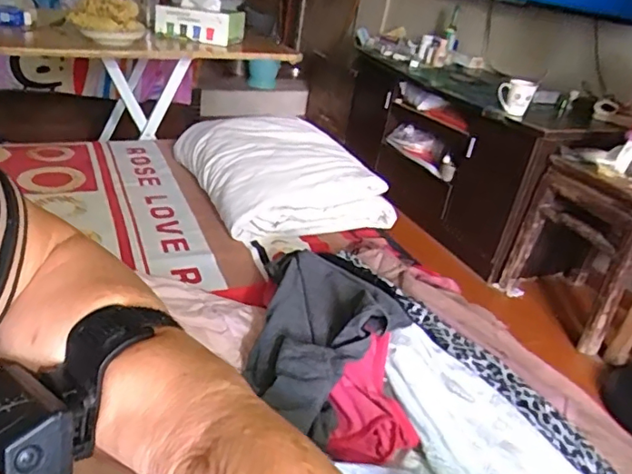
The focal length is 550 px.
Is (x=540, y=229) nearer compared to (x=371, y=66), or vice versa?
(x=540, y=229)

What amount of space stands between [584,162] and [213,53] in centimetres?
129.5

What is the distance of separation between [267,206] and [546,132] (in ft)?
4.051

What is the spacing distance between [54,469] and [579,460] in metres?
0.646

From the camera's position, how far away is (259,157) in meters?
1.272

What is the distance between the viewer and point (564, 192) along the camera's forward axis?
2.018m

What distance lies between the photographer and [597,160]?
1.950 m

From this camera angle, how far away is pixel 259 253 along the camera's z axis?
1083 mm

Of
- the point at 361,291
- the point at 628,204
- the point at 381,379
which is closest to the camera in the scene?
the point at 381,379

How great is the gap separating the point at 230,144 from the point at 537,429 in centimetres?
88.9

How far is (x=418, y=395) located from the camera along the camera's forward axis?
698 millimetres

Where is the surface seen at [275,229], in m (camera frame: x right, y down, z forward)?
(-0.086, -0.016, 1.130)

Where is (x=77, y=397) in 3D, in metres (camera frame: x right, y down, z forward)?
(-0.113, 0.076, 0.248)

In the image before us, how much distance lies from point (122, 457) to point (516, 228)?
2.135m

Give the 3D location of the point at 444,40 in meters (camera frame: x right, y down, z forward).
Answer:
(0.579, -0.902, 2.591)

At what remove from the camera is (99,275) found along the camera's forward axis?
0.976 feet

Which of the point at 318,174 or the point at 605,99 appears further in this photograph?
the point at 605,99

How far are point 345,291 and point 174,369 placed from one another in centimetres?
59.5

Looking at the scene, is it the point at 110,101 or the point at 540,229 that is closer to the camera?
the point at 540,229

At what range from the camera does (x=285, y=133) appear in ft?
4.486

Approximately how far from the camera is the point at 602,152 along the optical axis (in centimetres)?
193.3

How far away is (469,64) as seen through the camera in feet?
8.748

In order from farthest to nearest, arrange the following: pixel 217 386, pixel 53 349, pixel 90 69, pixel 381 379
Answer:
pixel 90 69 > pixel 381 379 > pixel 53 349 > pixel 217 386
